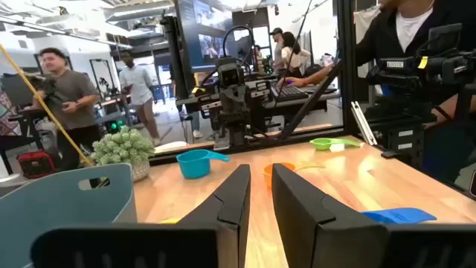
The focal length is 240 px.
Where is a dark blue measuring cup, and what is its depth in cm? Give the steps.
Position in the image: (194, 159)
Endpoints: (181, 169), (222, 154)
Size in the image = sqrt((222 - 181)^2 + (169 - 154)^2) = 44 px
Real size ≈ 11.3 cm
Depth = focal length * real size / size in the image = 240 * 11.3 / 44 = 61.6 cm
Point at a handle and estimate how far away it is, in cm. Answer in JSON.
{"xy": [213, 155], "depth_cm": 62.7}
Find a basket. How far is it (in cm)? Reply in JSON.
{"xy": [48, 205], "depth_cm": 43.1}
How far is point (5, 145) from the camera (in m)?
3.376
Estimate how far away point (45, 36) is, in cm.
408.5
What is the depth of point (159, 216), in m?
0.480
